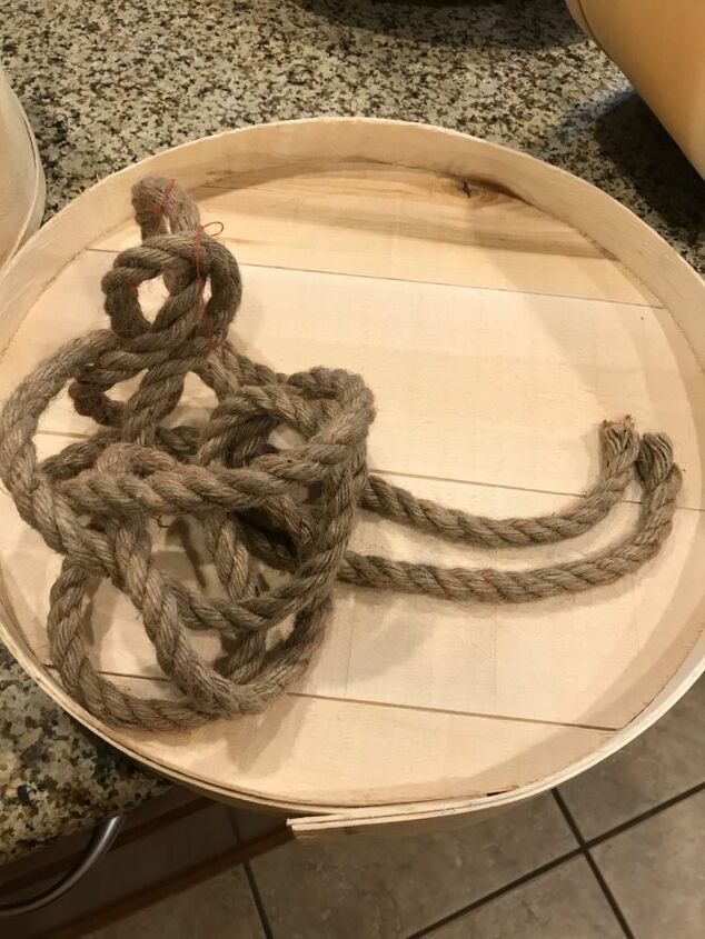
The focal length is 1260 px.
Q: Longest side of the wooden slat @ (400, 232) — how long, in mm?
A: Best guess, 340 mm.
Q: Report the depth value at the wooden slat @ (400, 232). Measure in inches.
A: Close to 30.4 in.
